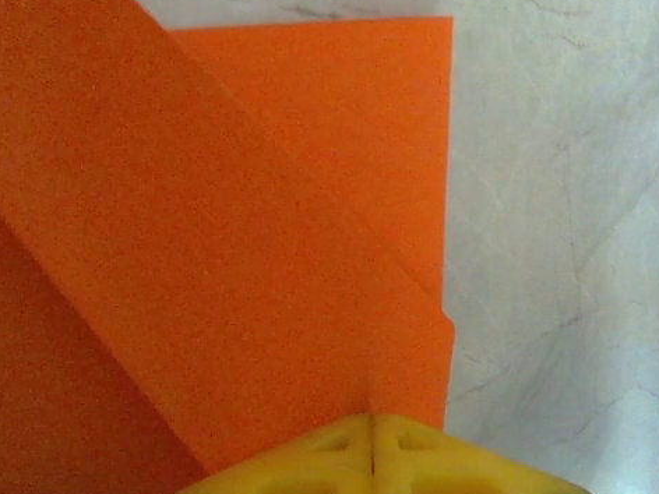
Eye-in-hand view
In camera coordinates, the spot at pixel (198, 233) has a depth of 2.7 in.
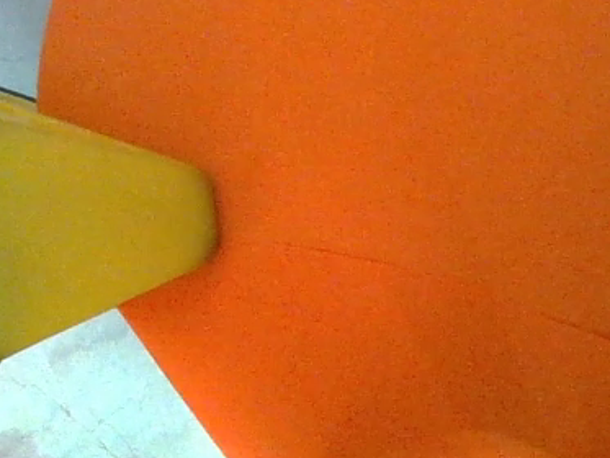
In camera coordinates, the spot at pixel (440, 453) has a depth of 3.8 in.
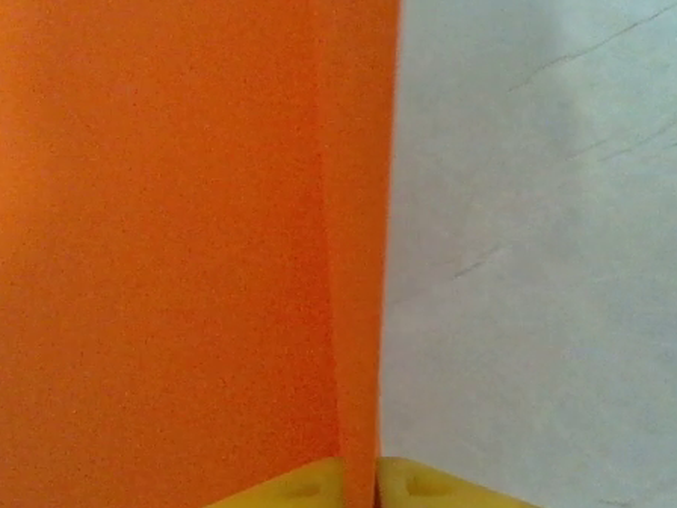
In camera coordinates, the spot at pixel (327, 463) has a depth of 3.4 in.
